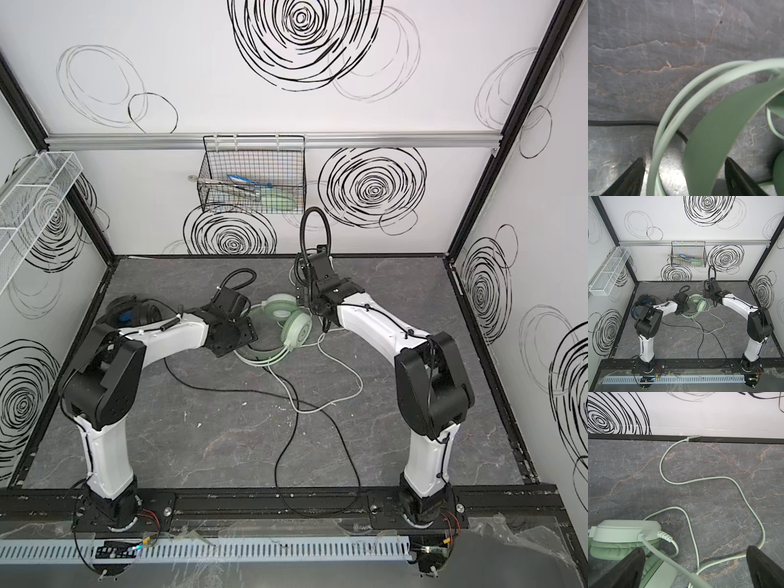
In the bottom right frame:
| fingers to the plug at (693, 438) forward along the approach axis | 12 in |
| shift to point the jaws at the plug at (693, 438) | left by 0 in; up by 3 in |
